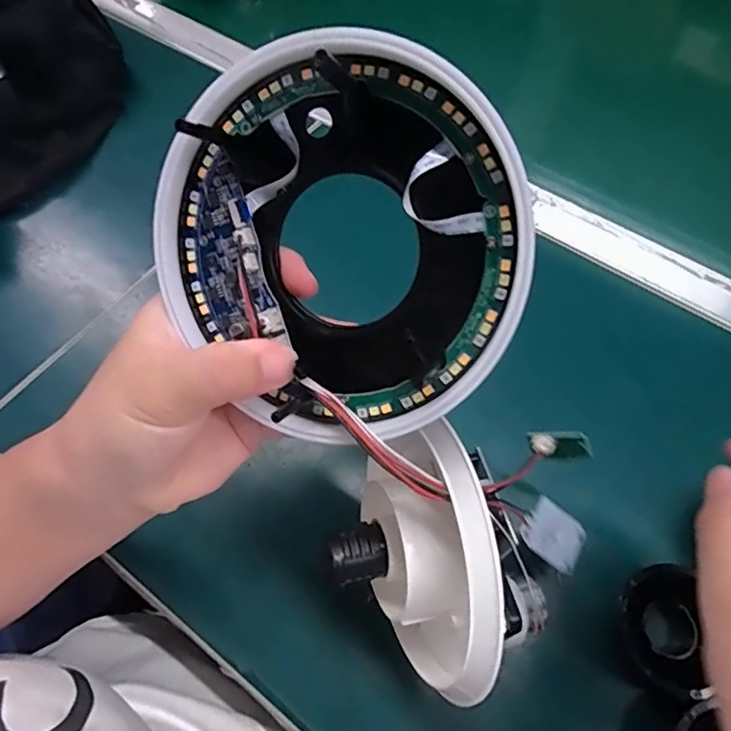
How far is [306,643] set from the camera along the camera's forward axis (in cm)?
30.1

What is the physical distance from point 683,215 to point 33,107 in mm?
793

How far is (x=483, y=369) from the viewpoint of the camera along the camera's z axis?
0.18 metres

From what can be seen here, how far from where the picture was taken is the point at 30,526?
0.743 ft

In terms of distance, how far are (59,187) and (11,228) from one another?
51 mm

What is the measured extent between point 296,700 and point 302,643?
2.7cm

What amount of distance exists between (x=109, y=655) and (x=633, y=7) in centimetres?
88.9

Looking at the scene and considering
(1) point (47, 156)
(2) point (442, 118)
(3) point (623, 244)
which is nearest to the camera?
(2) point (442, 118)

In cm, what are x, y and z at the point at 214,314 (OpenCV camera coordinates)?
(-5.9, -2.0, 21.9)

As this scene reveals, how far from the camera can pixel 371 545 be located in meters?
0.23

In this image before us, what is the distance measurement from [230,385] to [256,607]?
17.1cm

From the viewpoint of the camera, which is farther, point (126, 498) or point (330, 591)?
point (330, 591)

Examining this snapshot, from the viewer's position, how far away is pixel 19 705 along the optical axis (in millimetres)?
217

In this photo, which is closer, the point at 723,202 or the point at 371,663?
the point at 371,663

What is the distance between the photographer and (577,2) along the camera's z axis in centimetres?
76.6

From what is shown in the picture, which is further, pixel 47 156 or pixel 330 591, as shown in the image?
pixel 47 156

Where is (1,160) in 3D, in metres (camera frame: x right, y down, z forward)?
(-0.298, -0.168, 0.455)

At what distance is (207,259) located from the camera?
215 millimetres

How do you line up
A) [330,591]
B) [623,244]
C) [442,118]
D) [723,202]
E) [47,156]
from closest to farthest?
[442,118]
[330,591]
[623,244]
[47,156]
[723,202]

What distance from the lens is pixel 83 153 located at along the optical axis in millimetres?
462

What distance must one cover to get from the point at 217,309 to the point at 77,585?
461 millimetres

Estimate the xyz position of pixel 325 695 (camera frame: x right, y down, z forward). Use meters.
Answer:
(-0.021, 0.170, 0.286)

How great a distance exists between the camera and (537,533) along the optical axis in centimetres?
27.2
